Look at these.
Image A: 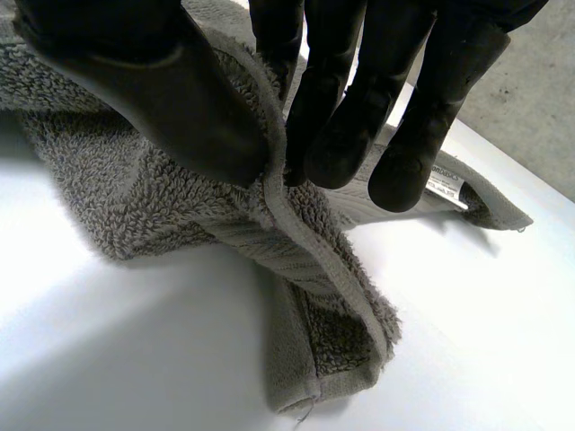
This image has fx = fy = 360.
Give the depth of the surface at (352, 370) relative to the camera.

about 14 cm

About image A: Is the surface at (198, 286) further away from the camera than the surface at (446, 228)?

no

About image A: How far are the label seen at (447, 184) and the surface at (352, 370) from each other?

about 18 cm

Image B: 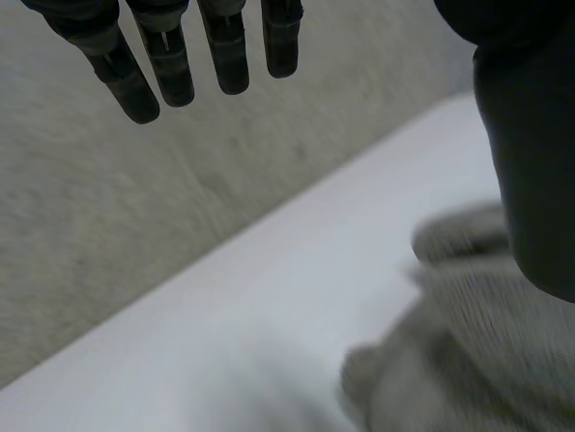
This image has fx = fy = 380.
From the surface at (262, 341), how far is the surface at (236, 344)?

about 3 cm

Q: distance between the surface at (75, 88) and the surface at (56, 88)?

about 2 cm

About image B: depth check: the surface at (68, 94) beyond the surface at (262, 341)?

yes

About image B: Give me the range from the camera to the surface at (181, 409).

about 34 cm

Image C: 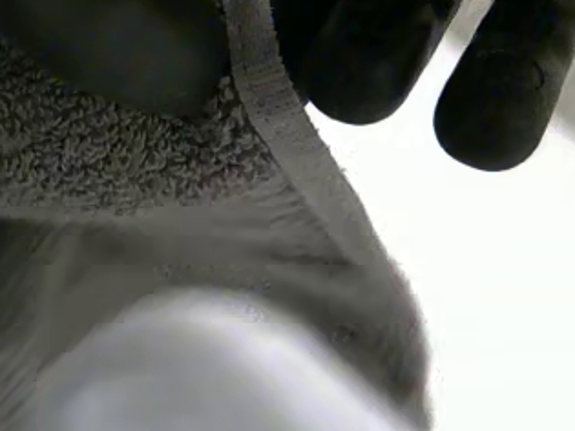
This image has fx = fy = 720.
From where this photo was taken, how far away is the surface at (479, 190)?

about 45 cm

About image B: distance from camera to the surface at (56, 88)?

about 51 cm

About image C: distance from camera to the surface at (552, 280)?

about 40 cm

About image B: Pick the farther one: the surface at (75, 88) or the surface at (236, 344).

the surface at (75, 88)

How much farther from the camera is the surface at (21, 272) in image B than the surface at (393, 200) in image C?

14 cm

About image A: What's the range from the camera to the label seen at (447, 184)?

about 27 cm

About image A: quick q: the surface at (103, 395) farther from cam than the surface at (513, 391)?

no

